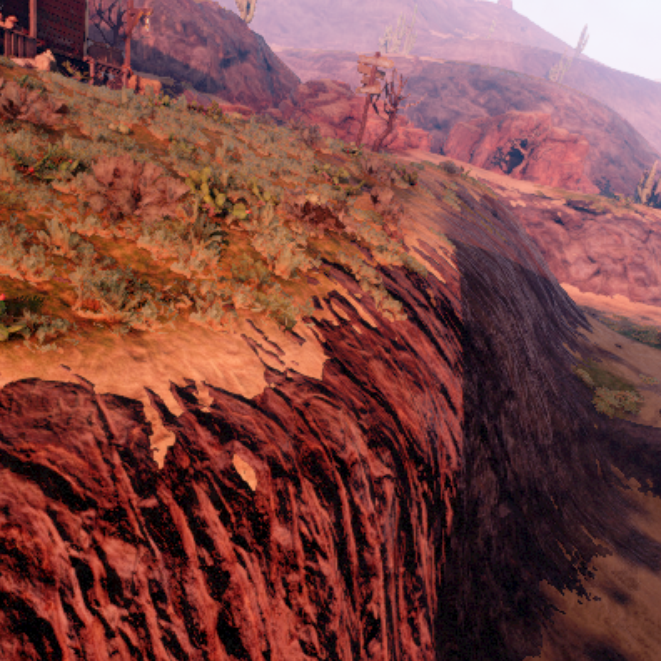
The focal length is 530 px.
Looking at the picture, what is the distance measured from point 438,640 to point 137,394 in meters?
5.42

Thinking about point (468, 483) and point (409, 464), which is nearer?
point (409, 464)

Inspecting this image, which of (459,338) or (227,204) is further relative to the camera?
(459,338)

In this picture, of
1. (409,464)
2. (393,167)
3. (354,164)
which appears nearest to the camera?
(409,464)

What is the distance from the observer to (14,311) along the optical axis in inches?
183

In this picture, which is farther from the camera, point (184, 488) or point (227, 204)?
point (227, 204)

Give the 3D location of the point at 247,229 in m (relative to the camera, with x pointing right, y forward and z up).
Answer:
(-1.23, 7.87, 1.45)

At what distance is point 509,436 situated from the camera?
1053cm

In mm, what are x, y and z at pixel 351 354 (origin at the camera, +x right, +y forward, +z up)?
(243, 6804, -325)

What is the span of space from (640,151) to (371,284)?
72093 mm

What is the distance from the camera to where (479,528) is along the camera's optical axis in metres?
8.61

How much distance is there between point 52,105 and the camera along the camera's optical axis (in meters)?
9.09

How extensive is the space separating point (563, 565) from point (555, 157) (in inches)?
1608

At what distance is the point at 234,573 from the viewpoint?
416cm

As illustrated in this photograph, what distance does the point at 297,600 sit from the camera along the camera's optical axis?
461 cm

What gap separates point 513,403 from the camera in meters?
11.1

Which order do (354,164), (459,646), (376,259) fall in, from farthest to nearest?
(354,164) → (376,259) → (459,646)

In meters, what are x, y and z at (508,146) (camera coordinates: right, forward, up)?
(14.24, 46.00, 14.81)

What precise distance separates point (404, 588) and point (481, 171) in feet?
118

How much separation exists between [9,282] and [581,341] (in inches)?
709

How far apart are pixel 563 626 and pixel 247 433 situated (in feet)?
24.8

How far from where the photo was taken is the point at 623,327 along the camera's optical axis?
25331 millimetres

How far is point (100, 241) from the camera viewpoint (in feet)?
20.6
